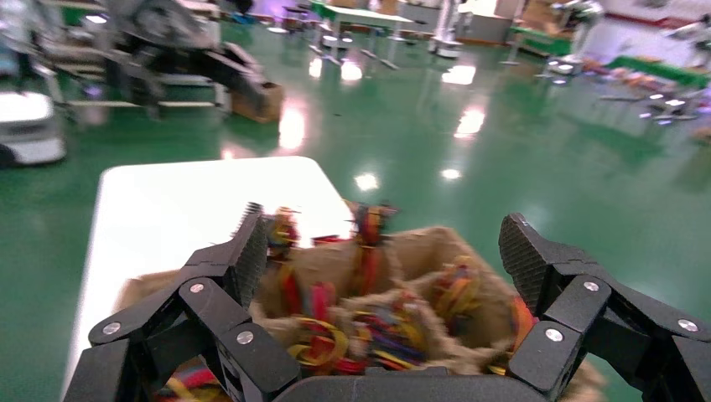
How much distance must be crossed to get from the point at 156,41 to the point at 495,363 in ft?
1.578

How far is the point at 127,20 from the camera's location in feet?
1.123

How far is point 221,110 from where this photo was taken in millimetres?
2840

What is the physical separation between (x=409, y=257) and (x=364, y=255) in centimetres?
8.3

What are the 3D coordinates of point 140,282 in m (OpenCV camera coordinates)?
(-0.222, 0.080, 0.372)

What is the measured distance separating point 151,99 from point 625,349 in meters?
0.378

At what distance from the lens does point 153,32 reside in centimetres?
34.6

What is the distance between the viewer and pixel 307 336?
37.8cm

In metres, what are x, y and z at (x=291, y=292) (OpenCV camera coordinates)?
(-0.081, 0.107, 0.447)

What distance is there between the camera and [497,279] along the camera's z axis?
0.468 m

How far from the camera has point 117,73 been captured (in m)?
0.333

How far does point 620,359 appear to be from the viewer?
0.095 meters

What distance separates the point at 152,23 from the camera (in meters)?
0.350

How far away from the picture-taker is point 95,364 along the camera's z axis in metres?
0.075

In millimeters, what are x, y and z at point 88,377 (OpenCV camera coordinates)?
(-54, 35, 73)
